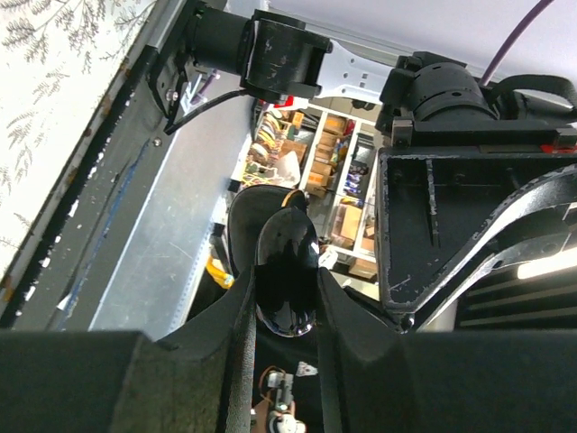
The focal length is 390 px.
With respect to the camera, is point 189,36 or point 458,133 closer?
point 458,133

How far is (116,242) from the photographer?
0.417 metres

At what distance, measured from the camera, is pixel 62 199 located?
1.021 ft

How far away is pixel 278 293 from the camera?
13.4cm

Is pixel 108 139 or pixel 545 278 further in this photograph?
pixel 545 278

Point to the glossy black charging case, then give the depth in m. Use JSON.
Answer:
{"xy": [285, 271], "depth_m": 0.132}

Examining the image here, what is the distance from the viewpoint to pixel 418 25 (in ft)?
2.340

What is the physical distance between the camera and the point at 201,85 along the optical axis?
1.673 feet

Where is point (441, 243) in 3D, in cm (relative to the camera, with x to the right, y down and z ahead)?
(6.8, 1.2, 17.1)

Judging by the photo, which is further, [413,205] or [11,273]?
[11,273]

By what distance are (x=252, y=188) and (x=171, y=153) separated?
14.75 inches

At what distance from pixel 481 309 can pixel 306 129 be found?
2545mm

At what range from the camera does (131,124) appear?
0.379 m

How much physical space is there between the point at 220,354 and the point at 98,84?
31.4cm

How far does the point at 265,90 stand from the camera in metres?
0.426

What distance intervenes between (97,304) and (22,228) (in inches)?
6.49

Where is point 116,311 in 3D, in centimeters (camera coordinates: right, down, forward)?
(-20.9, 11.6, 47.1)

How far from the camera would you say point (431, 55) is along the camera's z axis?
305 millimetres
